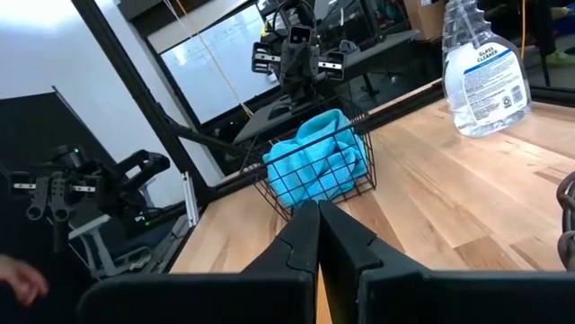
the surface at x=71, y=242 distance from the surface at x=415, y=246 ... 230.3 cm
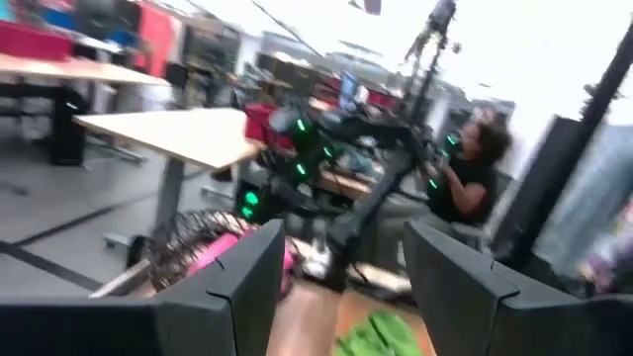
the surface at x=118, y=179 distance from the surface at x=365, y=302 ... 308.0 cm
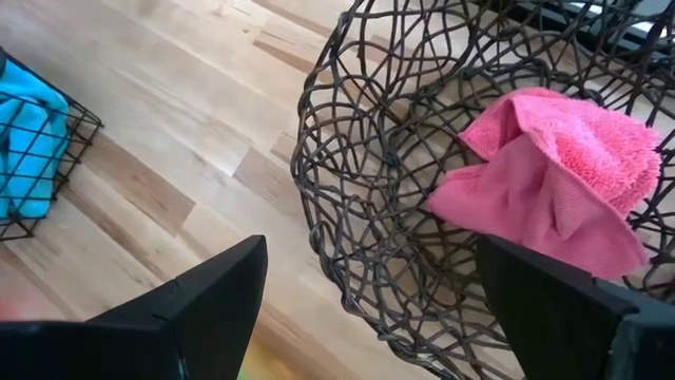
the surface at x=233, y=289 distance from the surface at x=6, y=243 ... 50.9 cm
